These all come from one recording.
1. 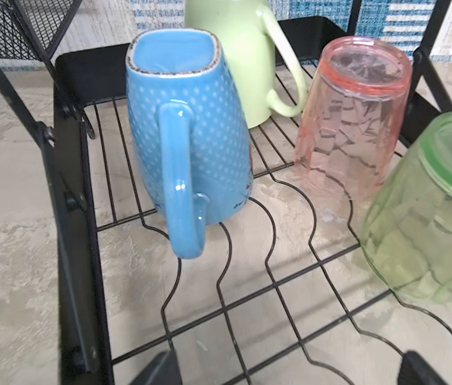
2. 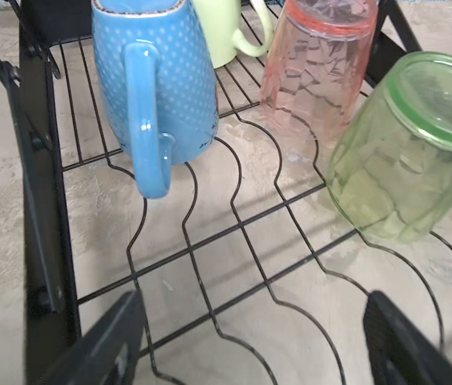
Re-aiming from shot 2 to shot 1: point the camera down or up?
Up
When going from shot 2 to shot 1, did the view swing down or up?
Up
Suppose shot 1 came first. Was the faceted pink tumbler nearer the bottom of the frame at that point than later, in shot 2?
Yes
